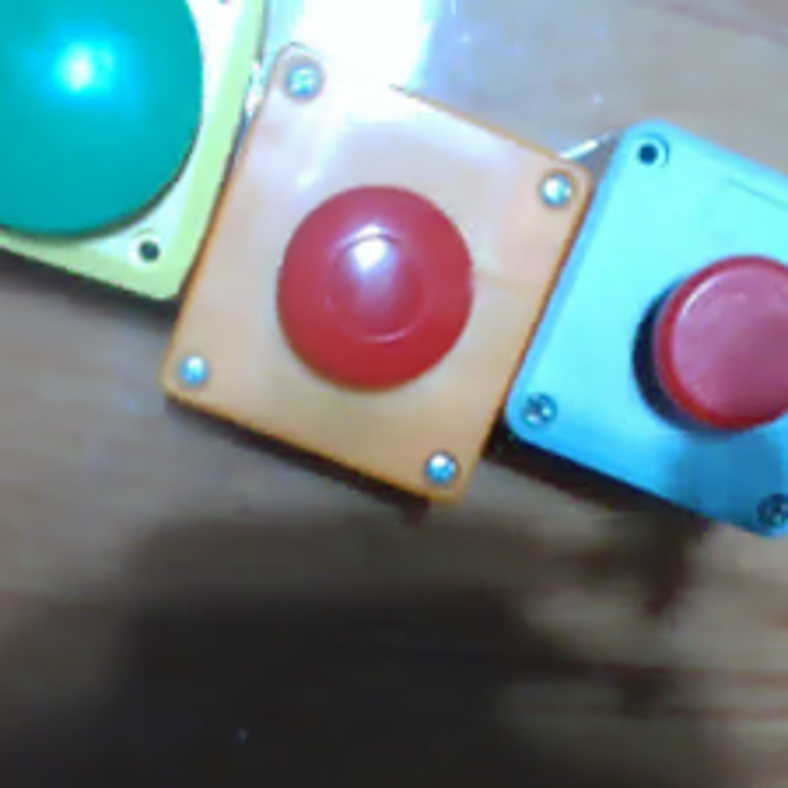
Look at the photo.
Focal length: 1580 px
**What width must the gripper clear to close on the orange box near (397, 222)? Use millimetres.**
73 millimetres

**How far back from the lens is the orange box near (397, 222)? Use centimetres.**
32.9 centimetres

